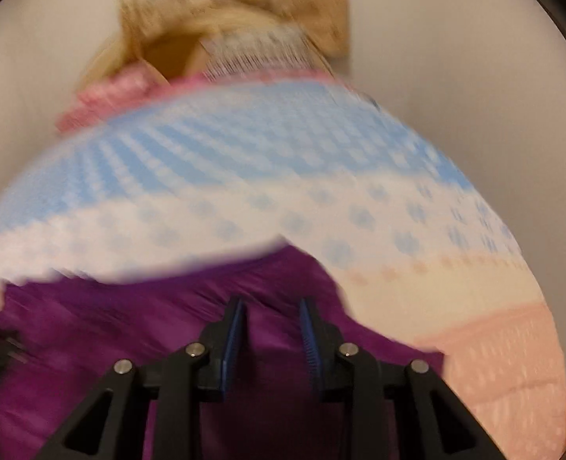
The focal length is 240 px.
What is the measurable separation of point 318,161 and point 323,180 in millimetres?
51

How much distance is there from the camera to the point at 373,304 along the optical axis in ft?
0.567

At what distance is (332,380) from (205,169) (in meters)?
0.323

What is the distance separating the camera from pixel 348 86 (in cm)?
77.8

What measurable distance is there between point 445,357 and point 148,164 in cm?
47.0

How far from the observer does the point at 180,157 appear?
36.4 centimetres

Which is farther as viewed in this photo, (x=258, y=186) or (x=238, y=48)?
(x=238, y=48)

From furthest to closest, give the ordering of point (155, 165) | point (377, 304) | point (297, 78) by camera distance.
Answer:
point (297, 78)
point (155, 165)
point (377, 304)

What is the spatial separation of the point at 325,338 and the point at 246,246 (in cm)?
15.2

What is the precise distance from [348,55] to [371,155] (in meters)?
1.370

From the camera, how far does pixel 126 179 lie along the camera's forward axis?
0.330 metres

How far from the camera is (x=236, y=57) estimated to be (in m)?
0.984

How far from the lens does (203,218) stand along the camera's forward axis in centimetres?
25.1

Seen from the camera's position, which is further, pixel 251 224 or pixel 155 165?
pixel 155 165

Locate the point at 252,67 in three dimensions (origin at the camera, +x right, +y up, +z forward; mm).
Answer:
(-136, 805, 985)

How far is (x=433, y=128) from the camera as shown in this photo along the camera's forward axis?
50.09 inches

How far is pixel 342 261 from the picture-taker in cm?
20.5

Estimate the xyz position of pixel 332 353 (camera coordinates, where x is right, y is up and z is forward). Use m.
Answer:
(0.018, -0.042, 0.073)

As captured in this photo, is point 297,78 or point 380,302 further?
point 297,78

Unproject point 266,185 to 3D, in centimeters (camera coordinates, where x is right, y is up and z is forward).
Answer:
(-2.0, 5.5, 29.1)

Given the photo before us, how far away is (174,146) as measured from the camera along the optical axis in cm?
40.0

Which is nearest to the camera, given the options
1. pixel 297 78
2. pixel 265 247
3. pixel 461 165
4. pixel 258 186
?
pixel 265 247

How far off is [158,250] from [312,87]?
0.740 meters
